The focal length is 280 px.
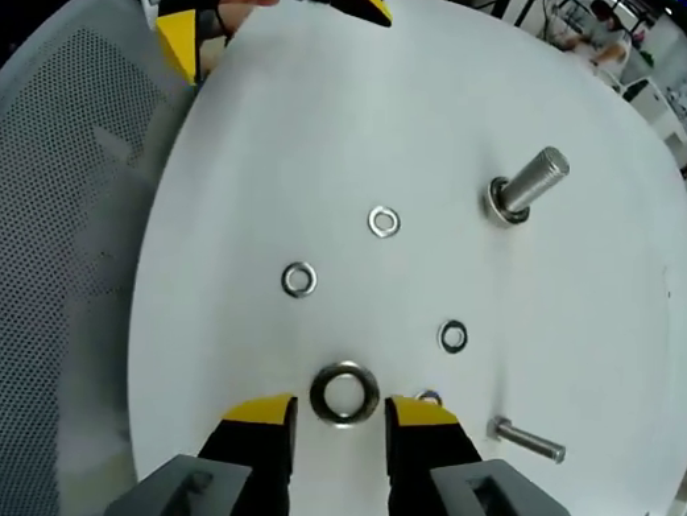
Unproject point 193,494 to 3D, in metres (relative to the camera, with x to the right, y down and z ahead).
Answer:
(-0.036, 0.057, 0.042)

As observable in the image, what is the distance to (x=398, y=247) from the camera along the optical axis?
0.16m

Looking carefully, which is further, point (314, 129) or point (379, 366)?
point (314, 129)

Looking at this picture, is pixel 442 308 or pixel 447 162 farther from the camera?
pixel 447 162

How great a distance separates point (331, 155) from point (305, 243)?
0.06 m

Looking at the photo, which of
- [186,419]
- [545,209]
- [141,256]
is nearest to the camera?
[186,419]

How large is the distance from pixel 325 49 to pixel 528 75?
257mm

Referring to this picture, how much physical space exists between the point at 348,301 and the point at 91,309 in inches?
6.93

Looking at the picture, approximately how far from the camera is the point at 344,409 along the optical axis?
0.428 ft

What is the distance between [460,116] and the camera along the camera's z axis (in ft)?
0.65

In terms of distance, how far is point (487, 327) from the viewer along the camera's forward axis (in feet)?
0.49

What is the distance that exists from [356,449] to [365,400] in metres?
0.03

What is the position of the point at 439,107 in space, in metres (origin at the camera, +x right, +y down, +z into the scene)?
(0.080, -0.124, 0.197)

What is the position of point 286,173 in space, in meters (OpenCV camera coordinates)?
(-0.035, -0.053, 0.168)

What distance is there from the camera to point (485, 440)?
0.420 feet

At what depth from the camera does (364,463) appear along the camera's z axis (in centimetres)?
12.2

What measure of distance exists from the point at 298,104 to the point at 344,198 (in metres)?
0.09

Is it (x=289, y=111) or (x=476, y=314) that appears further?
(x=289, y=111)

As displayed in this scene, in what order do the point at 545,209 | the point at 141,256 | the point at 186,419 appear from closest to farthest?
the point at 186,419 < the point at 141,256 < the point at 545,209

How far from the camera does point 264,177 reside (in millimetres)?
166

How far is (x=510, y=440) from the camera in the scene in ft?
0.36

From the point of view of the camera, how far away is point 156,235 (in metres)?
0.15

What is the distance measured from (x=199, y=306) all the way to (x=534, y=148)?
0.955 feet
